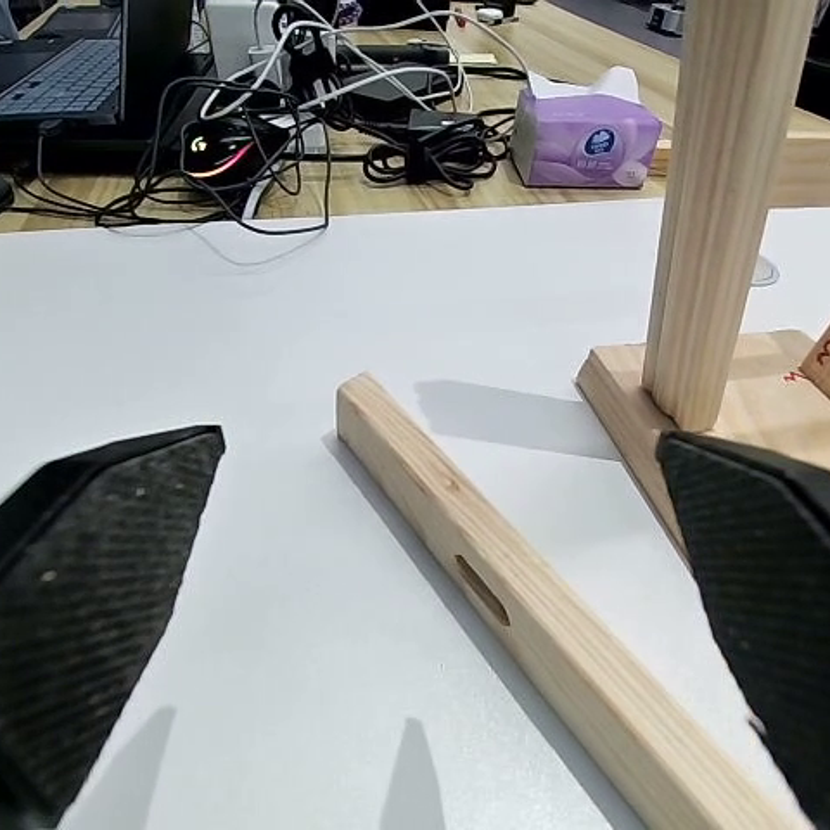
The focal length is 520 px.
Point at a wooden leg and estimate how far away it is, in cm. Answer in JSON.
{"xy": [746, 44], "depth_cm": 14.9}
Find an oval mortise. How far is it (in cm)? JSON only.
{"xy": [469, 574], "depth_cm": 20.4}
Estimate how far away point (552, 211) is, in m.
0.473
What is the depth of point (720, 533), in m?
0.076
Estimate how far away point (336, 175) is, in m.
0.511
